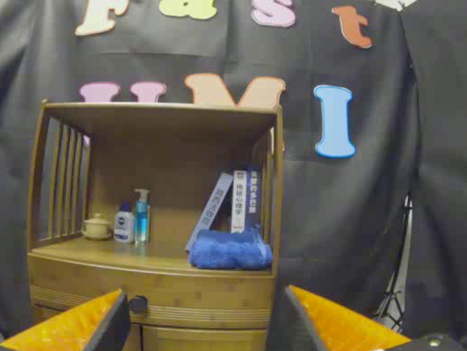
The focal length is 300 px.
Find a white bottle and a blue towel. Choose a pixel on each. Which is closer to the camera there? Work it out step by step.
White bottle: at (123, 221), depth: about 85.7 cm
Blue towel: at (232, 251), depth: about 58.7 cm
Comparison: 58.7 < 85.7
Closer to the camera: blue towel
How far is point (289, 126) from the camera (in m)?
1.009
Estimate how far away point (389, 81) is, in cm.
101.9
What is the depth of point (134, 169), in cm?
96.5
